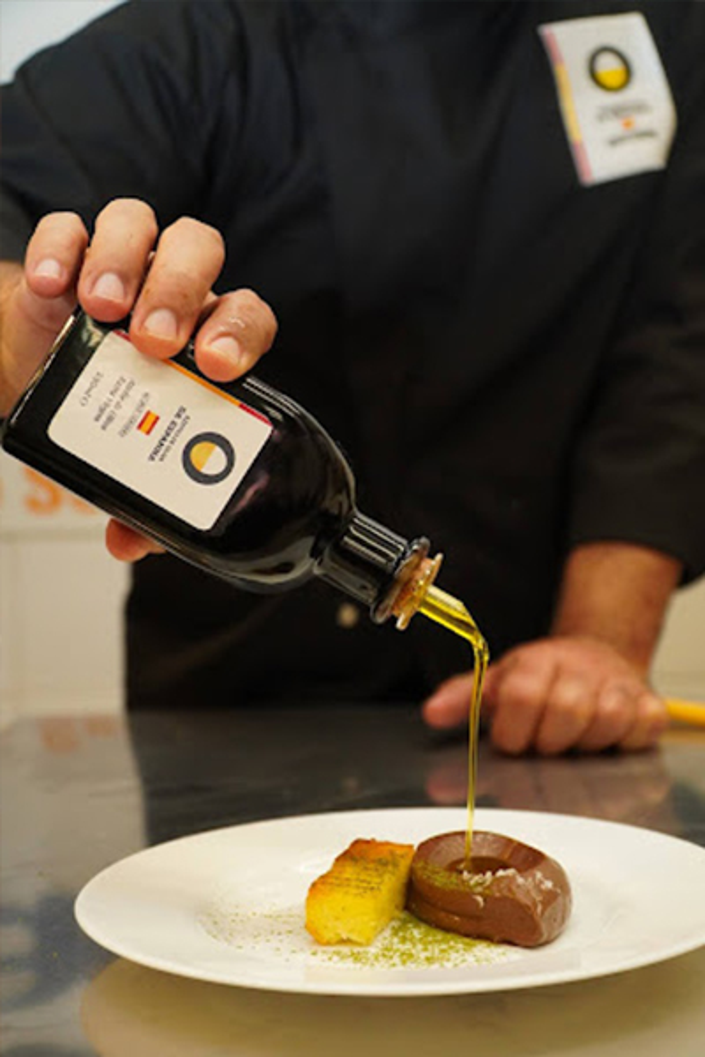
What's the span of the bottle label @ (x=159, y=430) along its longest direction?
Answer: 0.078 m.
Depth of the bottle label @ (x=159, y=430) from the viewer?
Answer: 0.908 m.
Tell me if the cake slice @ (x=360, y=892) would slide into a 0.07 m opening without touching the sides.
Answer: Yes.
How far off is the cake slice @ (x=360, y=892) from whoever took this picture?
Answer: 0.907 m.
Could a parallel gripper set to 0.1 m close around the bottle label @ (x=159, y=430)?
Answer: Yes.
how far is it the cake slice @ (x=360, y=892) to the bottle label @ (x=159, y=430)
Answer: 0.203 m.
